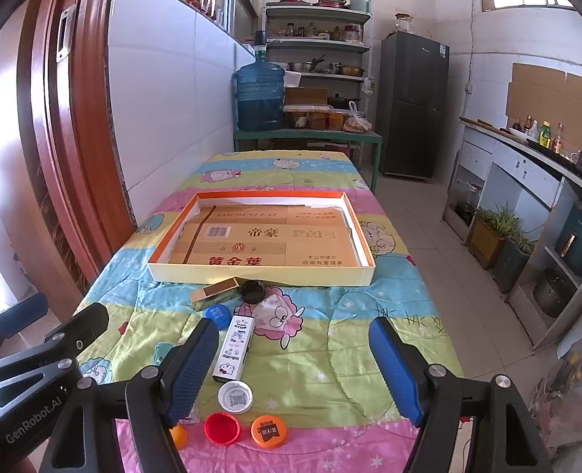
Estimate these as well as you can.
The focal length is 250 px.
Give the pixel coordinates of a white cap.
(235, 396)
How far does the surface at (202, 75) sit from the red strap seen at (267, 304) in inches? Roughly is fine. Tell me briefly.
I can't tell, because I don't see any red strap.
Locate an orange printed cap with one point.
(269, 431)
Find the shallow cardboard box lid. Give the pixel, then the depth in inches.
(257, 276), 12 in
